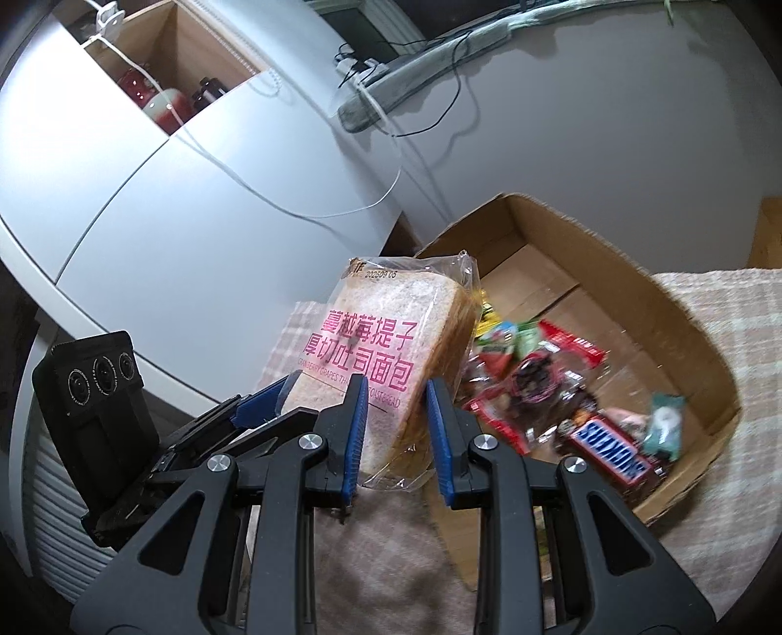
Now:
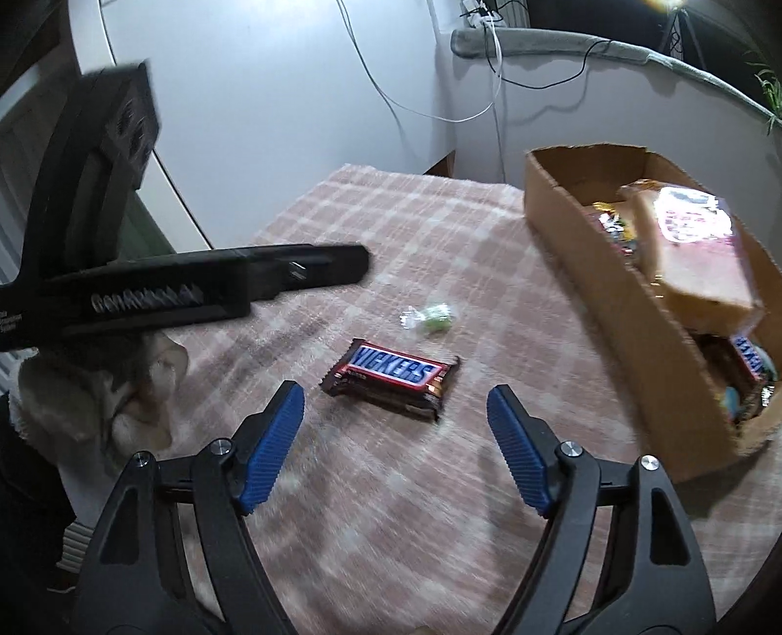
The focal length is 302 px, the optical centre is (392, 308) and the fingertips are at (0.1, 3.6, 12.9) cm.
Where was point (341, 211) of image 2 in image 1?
[297, 362]
